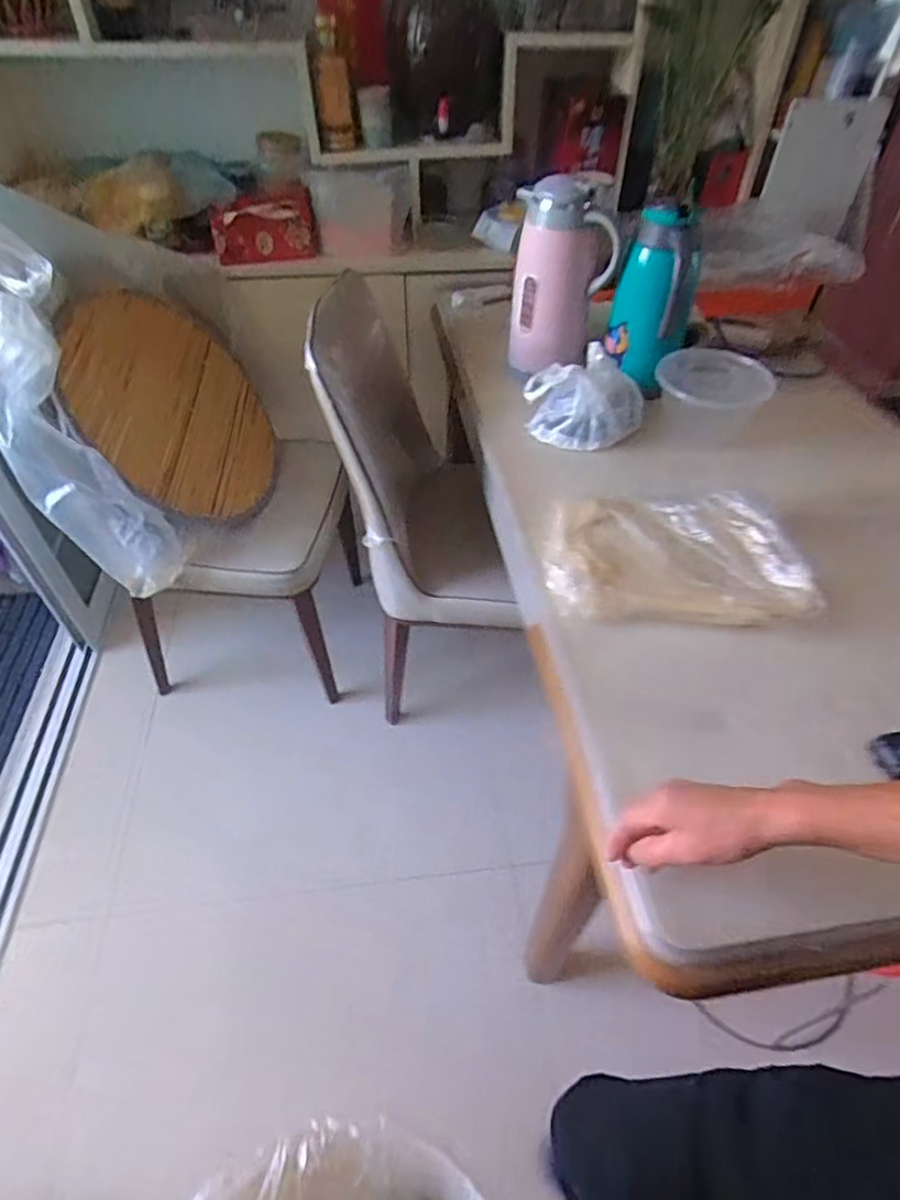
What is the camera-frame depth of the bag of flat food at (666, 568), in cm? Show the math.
Edge pixels: (542, 559), (807, 561)
Actual span across the view ~ 32.3 cm
Span in the image = sqrt((807 - 542)**2 + (561 - 559)**2) = 265 px
Focal length ~ 640 px
Depth = focal length * actual span / span in the image = 640 * 32.3 / 265 = 78.0 cm
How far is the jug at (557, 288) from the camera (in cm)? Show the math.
Edge pixels: (572, 176), (561, 366)
Actual span across the view ~ 30.8 cm
Span in the image = sqrt((572 - 561)**2 + (366 - 176)**2) = 190 px
Depth = focal length * actual span / span in the image = 640 * 30.8 / 190 = 103.7 cm
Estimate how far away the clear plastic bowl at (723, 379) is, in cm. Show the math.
Edge pixels: (655, 373), (776, 384)
Actual span across the view ~ 19.0 cm
Span in the image = sqrt((776 - 655)**2 + (384 - 373)**2) = 121 px
Depth = focal length * actual span / span in the image = 640 * 19.0 / 121 = 100.5 cm
